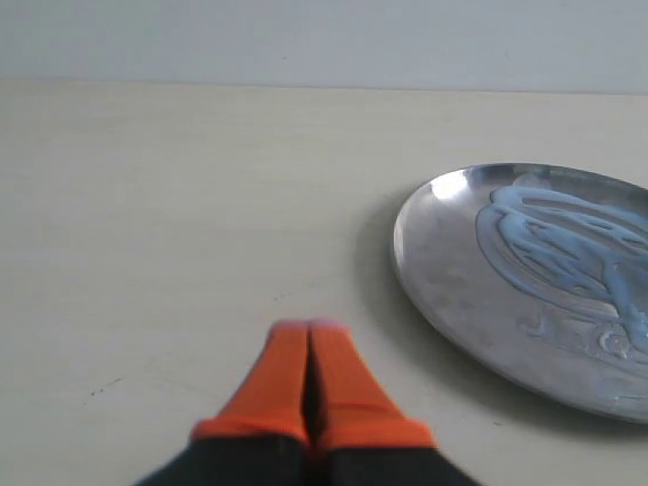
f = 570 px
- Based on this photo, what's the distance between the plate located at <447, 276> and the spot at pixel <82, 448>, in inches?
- 9.6 inches
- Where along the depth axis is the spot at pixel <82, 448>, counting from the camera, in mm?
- 284 millimetres
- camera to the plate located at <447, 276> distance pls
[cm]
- 39.3 centimetres
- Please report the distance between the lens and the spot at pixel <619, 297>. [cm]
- 38.6 centimetres
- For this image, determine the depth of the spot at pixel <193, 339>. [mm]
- 341 millimetres
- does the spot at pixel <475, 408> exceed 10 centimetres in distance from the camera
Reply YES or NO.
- YES
